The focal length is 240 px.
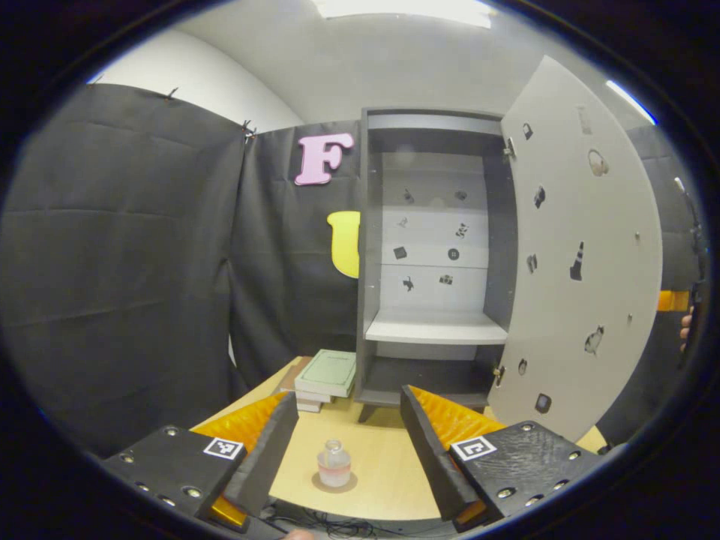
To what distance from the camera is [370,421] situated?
603 millimetres

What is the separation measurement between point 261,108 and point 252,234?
154.7 centimetres

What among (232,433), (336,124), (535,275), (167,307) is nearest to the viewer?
(232,433)

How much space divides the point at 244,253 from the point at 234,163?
0.601m

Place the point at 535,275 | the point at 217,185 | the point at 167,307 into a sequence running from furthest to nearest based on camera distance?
the point at 217,185 > the point at 167,307 > the point at 535,275

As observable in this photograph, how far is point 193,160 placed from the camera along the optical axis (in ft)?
2.738

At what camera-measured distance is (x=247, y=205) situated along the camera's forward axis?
42.32 inches

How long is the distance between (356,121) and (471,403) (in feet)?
4.898

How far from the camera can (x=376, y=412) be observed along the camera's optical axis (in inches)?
25.68

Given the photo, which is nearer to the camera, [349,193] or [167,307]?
[167,307]

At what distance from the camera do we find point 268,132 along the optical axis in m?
1.108

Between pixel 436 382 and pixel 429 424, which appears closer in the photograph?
pixel 429 424

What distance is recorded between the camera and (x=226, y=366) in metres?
0.952

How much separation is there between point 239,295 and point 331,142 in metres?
0.999

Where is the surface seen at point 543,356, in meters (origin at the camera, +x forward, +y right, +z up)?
(0.298, 0.321, -0.167)

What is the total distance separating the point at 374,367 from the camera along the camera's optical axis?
2.420ft

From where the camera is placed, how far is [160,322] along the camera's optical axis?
0.699 m

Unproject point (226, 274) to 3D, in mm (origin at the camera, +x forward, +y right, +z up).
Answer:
(1036, -650, -21)

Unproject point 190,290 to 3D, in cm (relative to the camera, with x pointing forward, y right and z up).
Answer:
(84.5, -73.3, -9.9)

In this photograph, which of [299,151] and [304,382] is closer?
[304,382]

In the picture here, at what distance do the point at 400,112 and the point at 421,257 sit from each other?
0.528 metres

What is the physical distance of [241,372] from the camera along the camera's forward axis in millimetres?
1052

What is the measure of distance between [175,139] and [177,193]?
339 millimetres
